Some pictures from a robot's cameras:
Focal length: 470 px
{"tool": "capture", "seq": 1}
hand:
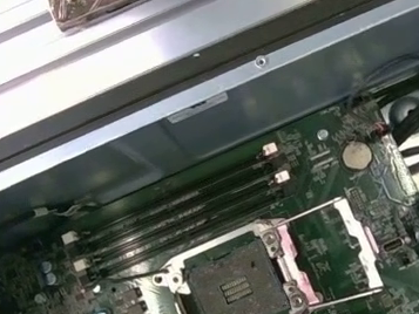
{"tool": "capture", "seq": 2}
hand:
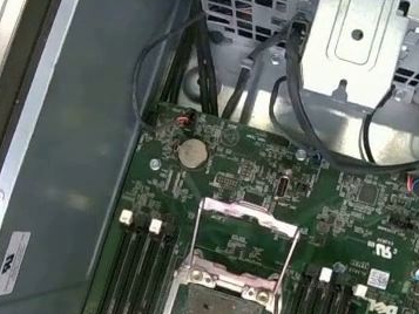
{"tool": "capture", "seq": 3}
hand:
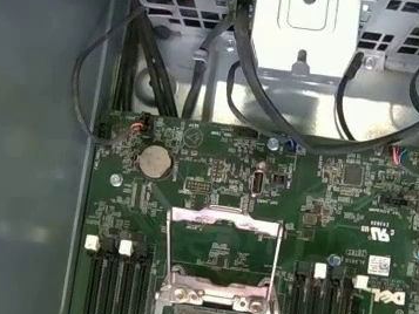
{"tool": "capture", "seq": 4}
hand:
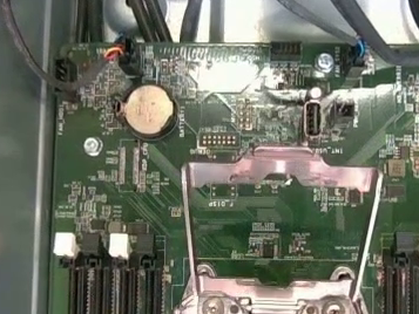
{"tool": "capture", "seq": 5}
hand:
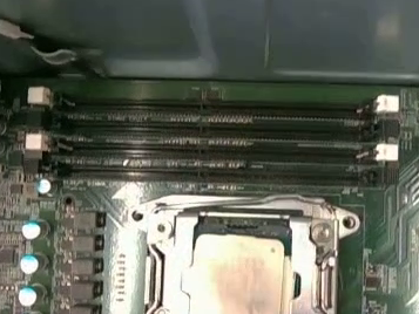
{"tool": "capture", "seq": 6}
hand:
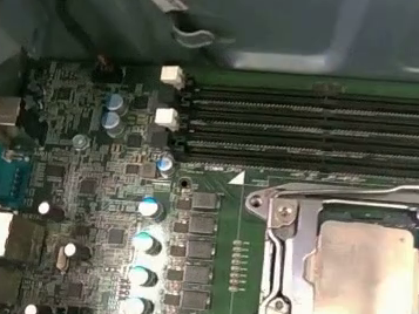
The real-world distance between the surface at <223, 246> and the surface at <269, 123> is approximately 5.9 cm.
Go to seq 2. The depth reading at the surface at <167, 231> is 30.2 cm.
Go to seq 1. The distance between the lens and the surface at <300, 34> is 18.4 cm.
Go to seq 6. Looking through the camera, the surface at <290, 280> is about 18.1 cm away.
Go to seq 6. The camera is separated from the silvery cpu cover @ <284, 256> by 18.5 cm.
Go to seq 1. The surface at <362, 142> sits 31.6 cm from the camera.
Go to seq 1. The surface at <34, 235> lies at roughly 33.4 cm from the camera.
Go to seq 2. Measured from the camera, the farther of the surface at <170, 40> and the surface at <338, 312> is the surface at <170, 40>.
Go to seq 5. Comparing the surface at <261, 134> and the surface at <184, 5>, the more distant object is the surface at <261, 134>.
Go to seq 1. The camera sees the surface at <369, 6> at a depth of 18.3 cm.
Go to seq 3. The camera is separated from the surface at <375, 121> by 30.1 cm.
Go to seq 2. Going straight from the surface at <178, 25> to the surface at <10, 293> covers 21.4 cm.
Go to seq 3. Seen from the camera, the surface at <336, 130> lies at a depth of 30.2 cm.
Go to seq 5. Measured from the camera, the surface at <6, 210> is 21.7 cm away.
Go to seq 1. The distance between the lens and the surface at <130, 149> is 24.6 cm.
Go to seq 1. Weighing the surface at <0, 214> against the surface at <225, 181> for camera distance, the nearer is the surface at <0, 214>.
